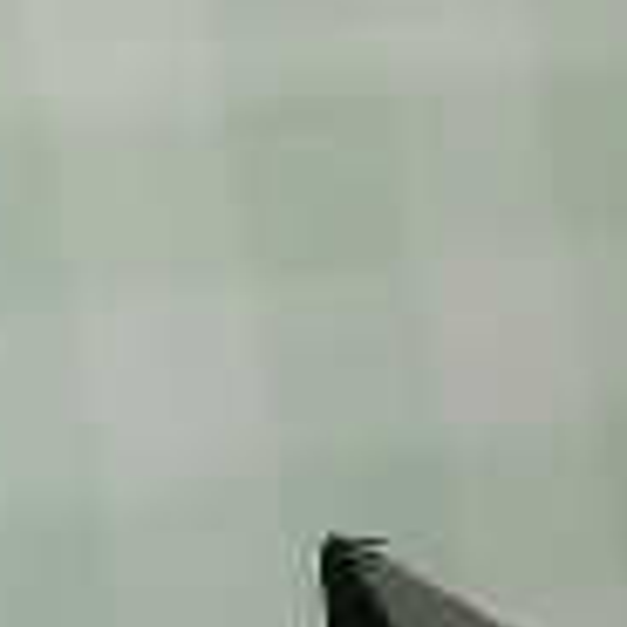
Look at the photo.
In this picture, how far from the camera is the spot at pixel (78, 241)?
0.340 metres
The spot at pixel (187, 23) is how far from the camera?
0.357 metres
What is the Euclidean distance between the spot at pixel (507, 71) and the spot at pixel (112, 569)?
0.148 metres
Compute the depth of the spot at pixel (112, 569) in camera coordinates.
0.333 metres
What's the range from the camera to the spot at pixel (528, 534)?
0.372 metres
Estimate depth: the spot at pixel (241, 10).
0.363 metres
